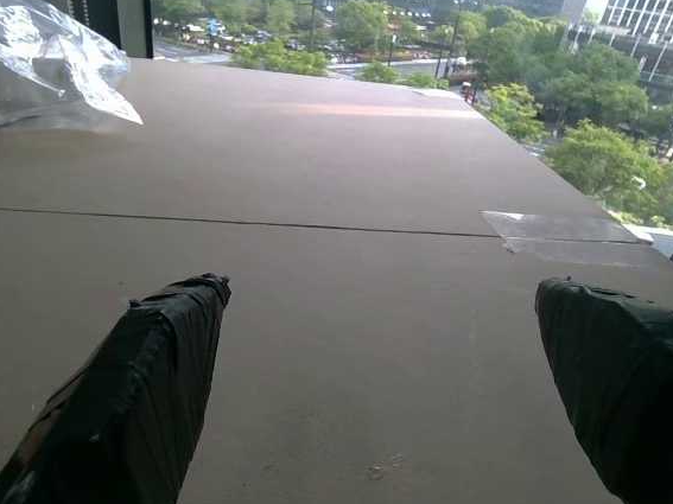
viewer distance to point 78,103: 34.6 cm
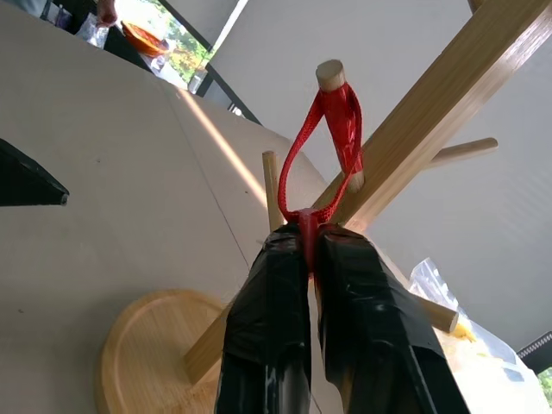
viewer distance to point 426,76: 13.4 cm
